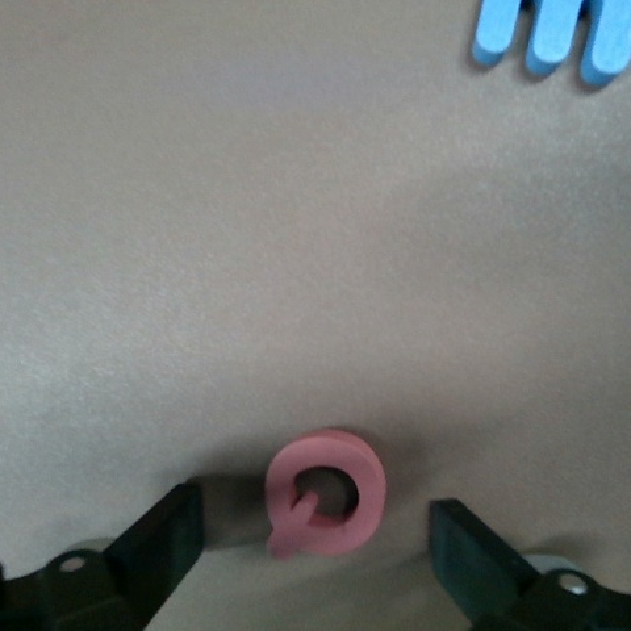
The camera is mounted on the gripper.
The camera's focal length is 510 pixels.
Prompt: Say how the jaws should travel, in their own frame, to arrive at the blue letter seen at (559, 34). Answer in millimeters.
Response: 59 millimetres to the right, 133 millimetres up, 34 millimetres back

